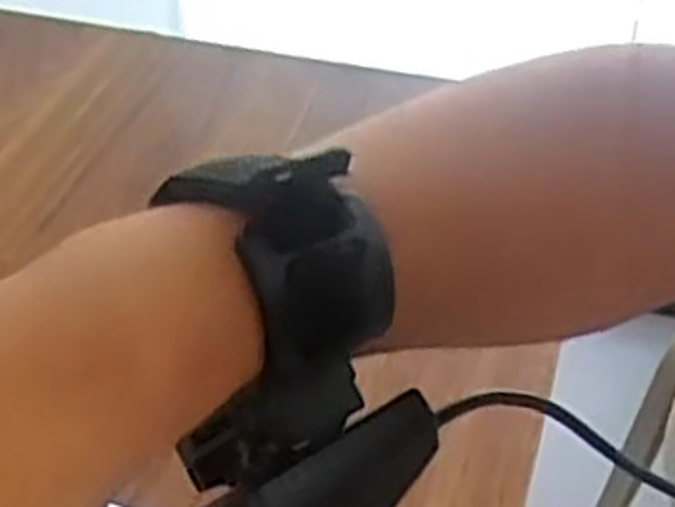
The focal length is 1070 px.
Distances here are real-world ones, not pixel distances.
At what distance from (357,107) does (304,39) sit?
2.763 ft

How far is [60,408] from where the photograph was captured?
7.33 inches

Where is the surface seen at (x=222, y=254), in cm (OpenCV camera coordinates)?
(-2.3, 0.0, 21.3)

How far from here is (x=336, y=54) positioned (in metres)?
1.478

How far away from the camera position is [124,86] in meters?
0.689

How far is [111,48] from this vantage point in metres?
0.728

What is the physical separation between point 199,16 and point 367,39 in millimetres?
342

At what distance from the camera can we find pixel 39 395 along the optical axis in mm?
185

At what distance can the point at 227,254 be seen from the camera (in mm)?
213

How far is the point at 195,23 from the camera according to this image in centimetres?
168.2

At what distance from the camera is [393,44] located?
1476 millimetres

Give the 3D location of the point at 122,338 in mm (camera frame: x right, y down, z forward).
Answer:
(-40, 16, 197)

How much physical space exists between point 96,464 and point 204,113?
510mm

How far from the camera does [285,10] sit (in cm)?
149.7

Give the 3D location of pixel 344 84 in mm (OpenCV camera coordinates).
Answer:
(4, -111, 708)

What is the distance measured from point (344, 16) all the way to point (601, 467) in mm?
692
